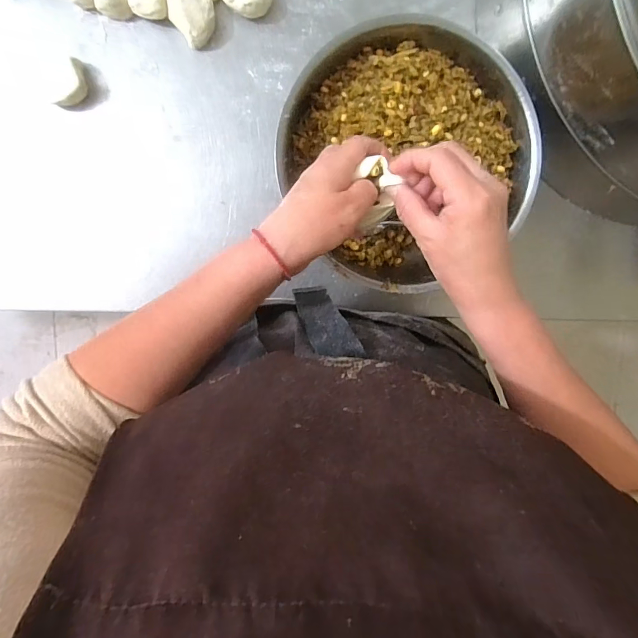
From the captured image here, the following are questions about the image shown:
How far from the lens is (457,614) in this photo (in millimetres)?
151

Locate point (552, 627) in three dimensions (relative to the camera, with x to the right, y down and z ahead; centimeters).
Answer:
(8.0, 10.5, 15.4)

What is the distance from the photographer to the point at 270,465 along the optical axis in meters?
0.183

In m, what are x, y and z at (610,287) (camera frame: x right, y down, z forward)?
(0.384, -0.043, 0.558)

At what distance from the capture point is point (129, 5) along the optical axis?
405 millimetres

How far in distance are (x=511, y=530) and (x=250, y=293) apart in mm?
202

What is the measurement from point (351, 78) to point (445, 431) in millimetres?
356

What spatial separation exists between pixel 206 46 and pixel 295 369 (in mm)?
393

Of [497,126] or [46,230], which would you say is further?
[46,230]

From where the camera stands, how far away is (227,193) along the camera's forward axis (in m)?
0.468

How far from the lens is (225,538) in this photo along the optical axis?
0.519 ft

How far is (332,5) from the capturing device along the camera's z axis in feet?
1.434

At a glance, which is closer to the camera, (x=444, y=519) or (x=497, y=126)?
(x=444, y=519)

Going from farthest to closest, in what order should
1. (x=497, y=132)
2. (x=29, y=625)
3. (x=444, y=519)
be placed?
1. (x=497, y=132)
2. (x=444, y=519)
3. (x=29, y=625)

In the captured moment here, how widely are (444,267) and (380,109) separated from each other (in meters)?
0.172

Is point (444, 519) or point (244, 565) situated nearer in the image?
point (244, 565)

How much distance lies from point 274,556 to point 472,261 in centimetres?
22.4

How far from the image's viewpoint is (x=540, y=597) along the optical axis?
16.1 cm

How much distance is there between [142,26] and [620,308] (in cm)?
66.6

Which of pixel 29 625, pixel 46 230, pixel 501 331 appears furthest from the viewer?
pixel 46 230

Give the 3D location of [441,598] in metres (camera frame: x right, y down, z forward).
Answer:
(0.042, 0.096, 0.155)

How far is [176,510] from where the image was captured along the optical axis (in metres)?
0.168

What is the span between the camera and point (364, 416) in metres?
0.212
